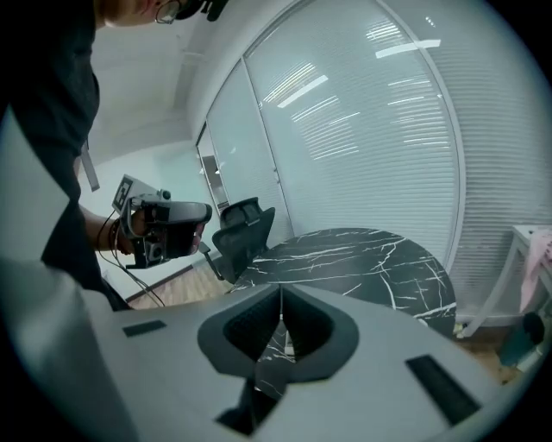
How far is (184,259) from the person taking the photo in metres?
1.95

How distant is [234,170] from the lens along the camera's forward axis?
4.706 feet

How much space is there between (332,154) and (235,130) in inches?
42.22

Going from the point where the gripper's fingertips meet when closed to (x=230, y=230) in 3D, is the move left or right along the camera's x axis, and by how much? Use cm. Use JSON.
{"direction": "left", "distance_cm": 28.0}

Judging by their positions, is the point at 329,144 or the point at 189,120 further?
the point at 189,120

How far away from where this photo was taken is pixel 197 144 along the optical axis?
7.328 feet

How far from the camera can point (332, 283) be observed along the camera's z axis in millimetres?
380

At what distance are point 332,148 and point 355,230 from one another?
467 millimetres

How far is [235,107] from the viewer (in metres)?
1.03

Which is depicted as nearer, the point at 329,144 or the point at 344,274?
the point at 344,274

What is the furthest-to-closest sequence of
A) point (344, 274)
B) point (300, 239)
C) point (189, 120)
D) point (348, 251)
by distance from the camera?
point (189, 120) > point (300, 239) > point (348, 251) > point (344, 274)

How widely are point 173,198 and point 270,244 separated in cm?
207.5

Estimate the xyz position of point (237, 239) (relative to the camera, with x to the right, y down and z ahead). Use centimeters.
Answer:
(-27.3, 13.9, 83.9)

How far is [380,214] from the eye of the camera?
563 mm

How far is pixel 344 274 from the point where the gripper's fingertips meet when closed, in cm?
39.6

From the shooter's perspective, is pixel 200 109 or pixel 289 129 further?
pixel 200 109

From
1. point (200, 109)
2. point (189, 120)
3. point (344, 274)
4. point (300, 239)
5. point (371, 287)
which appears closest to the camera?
point (371, 287)

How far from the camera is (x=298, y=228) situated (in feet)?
3.37

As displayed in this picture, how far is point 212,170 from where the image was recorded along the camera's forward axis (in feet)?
8.09

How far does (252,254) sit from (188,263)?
68.97 inches

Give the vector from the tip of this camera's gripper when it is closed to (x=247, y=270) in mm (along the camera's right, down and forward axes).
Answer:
(-136, 191, 472)

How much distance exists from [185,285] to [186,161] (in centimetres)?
228.4

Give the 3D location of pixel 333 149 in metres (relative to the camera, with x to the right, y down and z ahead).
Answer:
(0.297, -0.373, 0.625)

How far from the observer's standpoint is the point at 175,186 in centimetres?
206.0

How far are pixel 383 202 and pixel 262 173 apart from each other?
919 mm

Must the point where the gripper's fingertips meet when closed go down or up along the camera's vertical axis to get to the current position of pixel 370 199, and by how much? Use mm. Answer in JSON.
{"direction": "up", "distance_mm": 149}

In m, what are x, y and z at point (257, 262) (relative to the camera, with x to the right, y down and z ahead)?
(-0.106, 0.219, 0.635)
